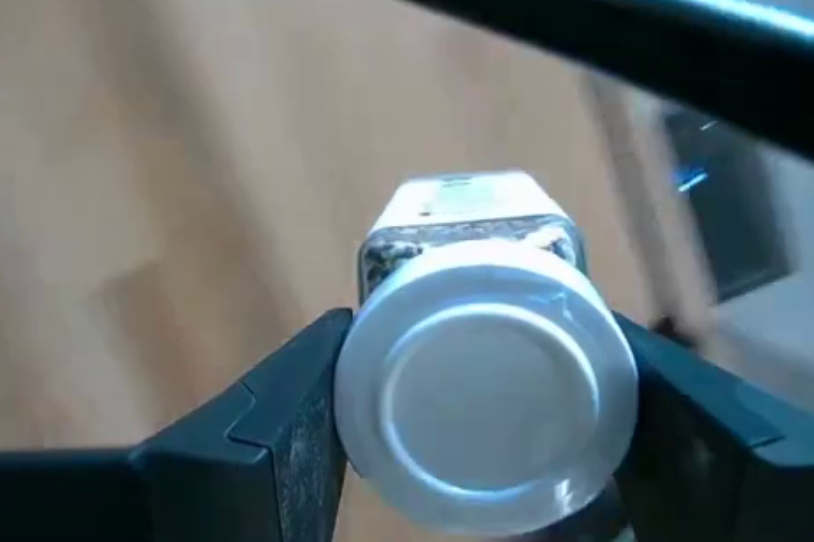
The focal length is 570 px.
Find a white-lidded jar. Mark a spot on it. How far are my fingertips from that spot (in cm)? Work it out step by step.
Where the fingertips would meet: pixel (470, 333), depth: about 10.9 cm
White-lidded jar: pixel (483, 377), depth: about 8.1 cm
Ahead = object depth - fingertip depth = 8.1 - 10.9 = -2.8 cm
Right of the fingertips: about -0.1 cm
Down from the fingertips: about 0.2 cm
Total distance = sqrt(ahead^2 + right^2 + down^2) = sqrt((-2.8)^2 + (-0.1)^2 + 0.2^2) = 2.8 cm
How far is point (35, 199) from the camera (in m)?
0.342
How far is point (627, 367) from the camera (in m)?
0.081
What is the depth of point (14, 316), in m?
0.345
